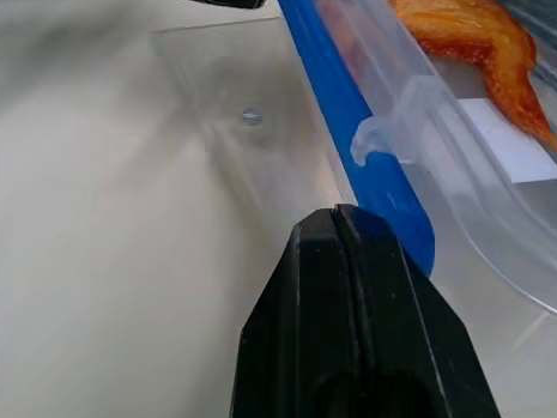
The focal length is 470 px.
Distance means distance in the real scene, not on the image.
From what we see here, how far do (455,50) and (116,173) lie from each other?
0.159 meters

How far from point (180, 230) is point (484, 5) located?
173 millimetres

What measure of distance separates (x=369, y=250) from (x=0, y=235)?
15.8cm

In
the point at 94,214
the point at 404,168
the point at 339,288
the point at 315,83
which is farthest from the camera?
the point at 94,214

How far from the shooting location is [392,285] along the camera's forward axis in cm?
6.5

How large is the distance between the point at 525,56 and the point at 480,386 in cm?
18.3

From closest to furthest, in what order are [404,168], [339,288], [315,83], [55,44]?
1. [339,288]
2. [404,168]
3. [315,83]
4. [55,44]

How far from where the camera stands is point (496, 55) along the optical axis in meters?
0.197

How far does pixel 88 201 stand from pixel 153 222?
0.091 ft

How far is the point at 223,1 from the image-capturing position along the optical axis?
0.182 m

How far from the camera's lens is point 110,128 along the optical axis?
0.216m

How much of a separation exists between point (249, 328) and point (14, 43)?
0.835 ft

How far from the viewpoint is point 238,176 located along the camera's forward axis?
0.658 feet

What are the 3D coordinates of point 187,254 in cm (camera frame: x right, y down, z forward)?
(-3.3, 1.7, 17.9)

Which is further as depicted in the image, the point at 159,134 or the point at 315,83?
the point at 159,134

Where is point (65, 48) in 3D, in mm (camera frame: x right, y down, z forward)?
(-113, -85, 254)

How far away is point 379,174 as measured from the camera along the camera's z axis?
0.324 ft

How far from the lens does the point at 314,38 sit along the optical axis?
0.454 ft

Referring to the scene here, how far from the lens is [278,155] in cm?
20.6

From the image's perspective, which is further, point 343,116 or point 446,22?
point 446,22

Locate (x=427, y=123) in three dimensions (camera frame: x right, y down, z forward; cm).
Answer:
(3.1, -1.7, 9.4)

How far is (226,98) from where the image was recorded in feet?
0.751

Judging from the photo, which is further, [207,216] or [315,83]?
[207,216]
